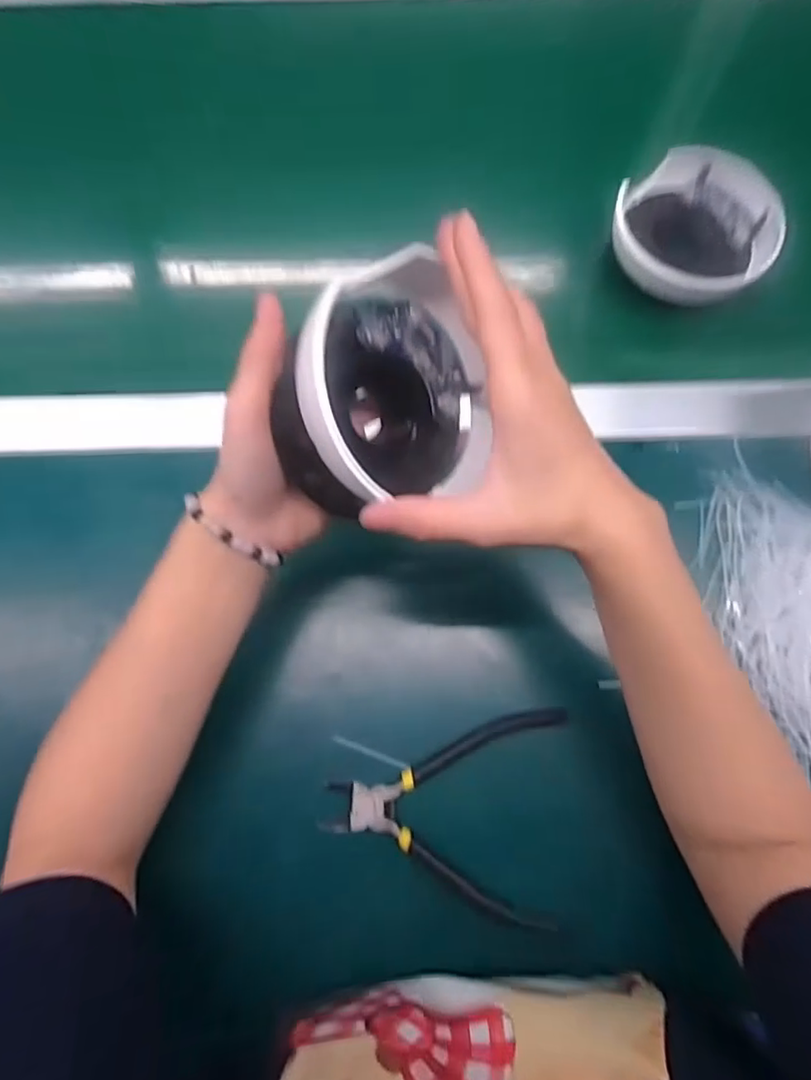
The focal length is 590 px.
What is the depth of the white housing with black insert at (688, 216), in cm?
46.0
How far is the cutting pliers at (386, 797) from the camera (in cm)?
35.5
